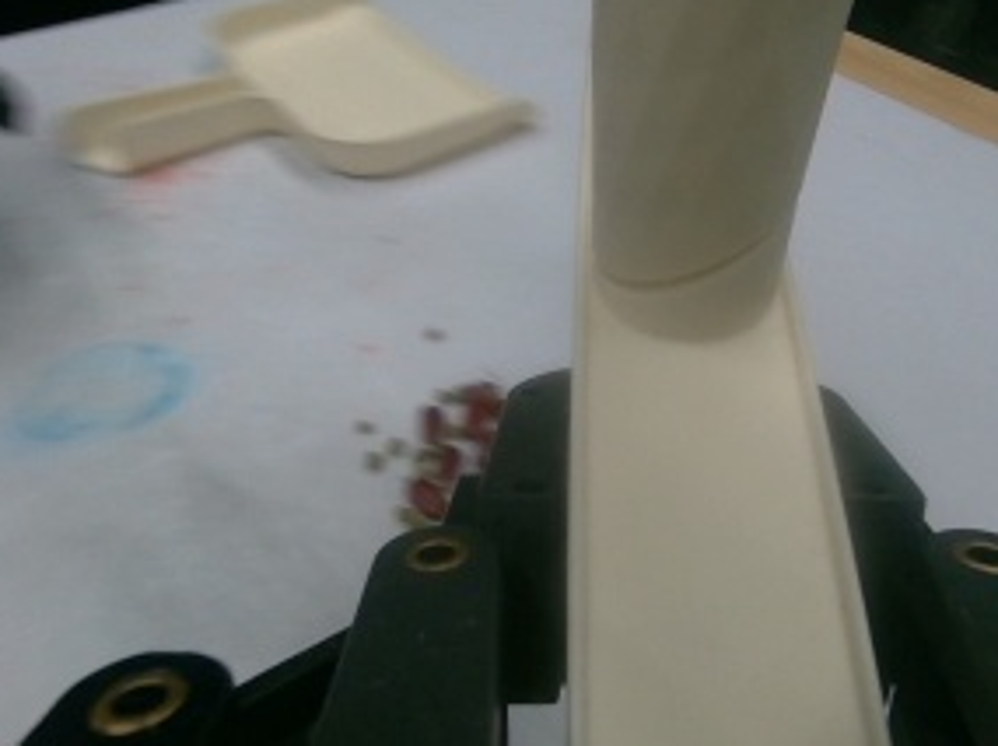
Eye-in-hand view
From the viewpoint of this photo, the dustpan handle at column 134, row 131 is 32.2 cm away.
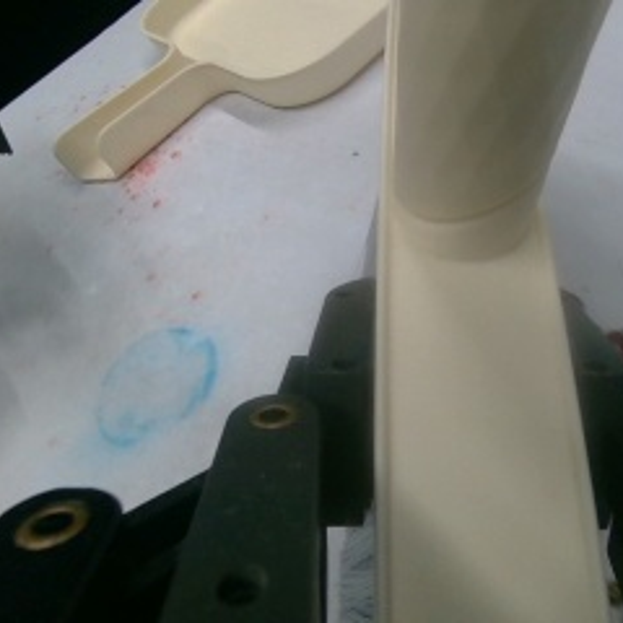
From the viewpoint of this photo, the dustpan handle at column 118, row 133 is 26.6 cm away.
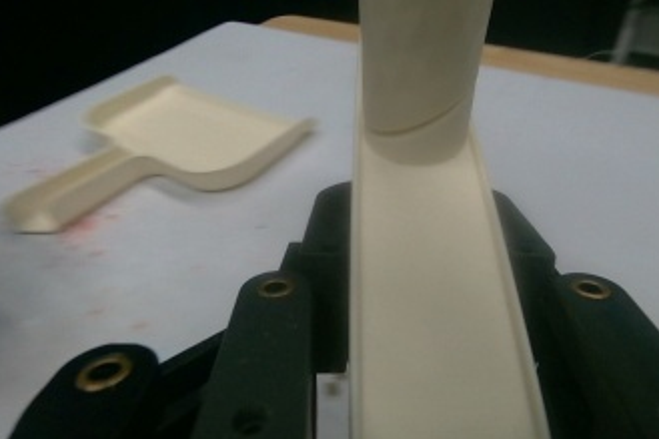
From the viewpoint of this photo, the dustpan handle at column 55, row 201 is 26.3 cm away.
